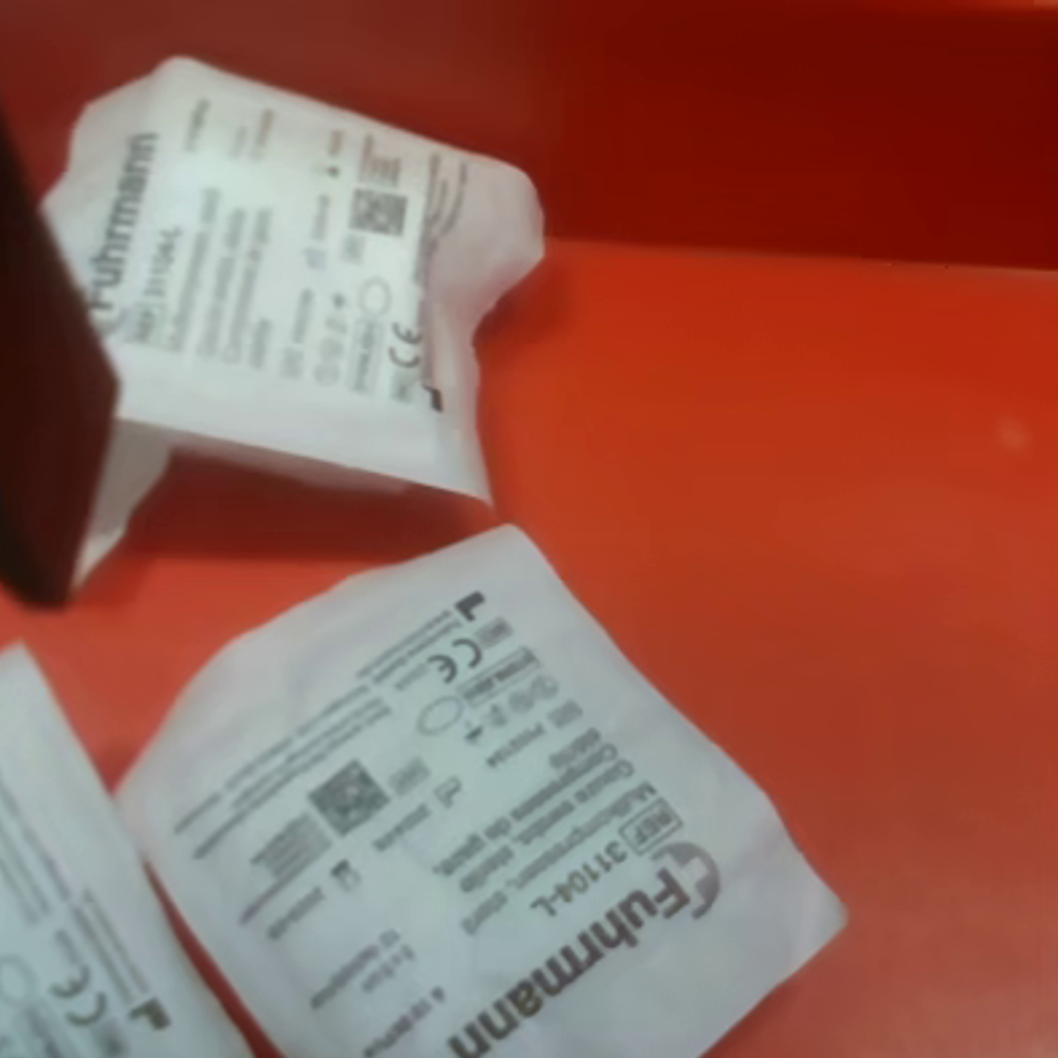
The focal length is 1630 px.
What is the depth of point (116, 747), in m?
0.254
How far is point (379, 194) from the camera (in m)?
0.266
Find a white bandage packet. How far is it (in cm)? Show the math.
Position in the image: (484, 884)
Edges: (266, 1027), (648, 688)
Apparent size = √((648 − 266)² + (1027 − 688)²) = 511 px
Real size ≈ 6.8 cm
Distance from the camera = focal length × real size ÷ apparent size = 1630 × 6.8 ÷ 511 = 21.7 cm
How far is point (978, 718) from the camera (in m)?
0.265
